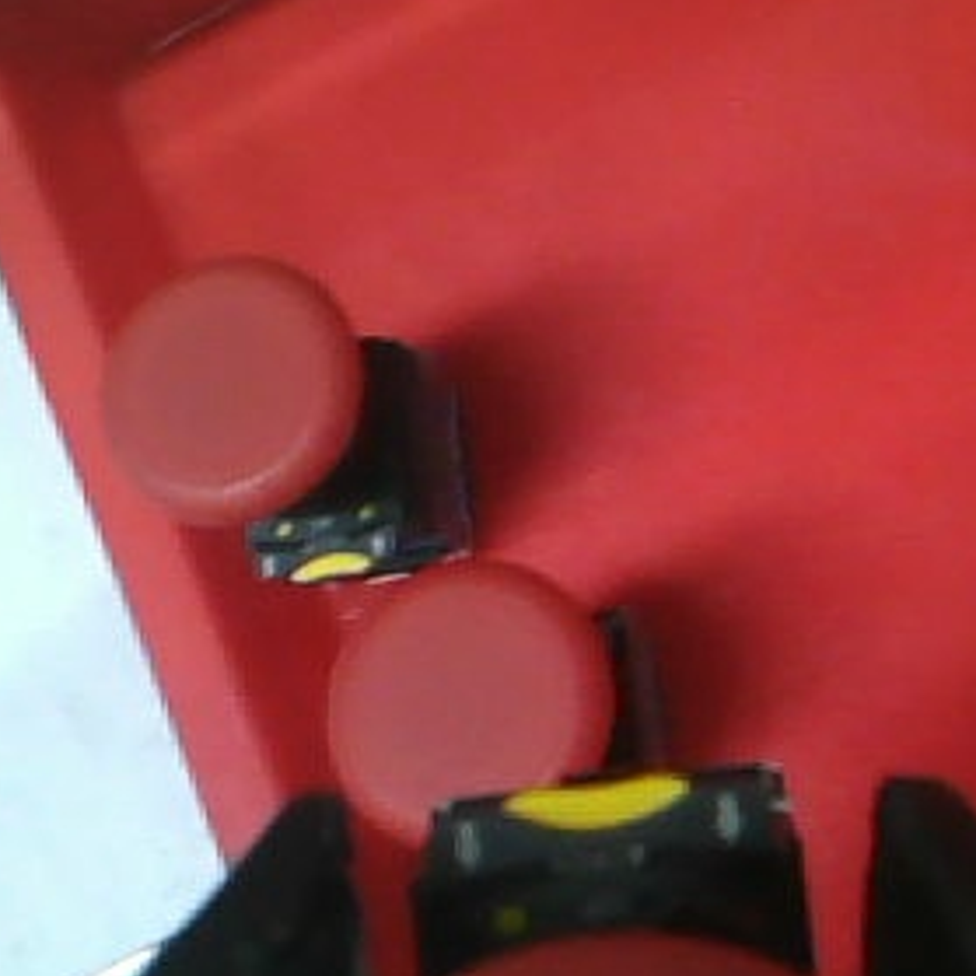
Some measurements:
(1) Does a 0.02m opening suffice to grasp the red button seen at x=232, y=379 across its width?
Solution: No.
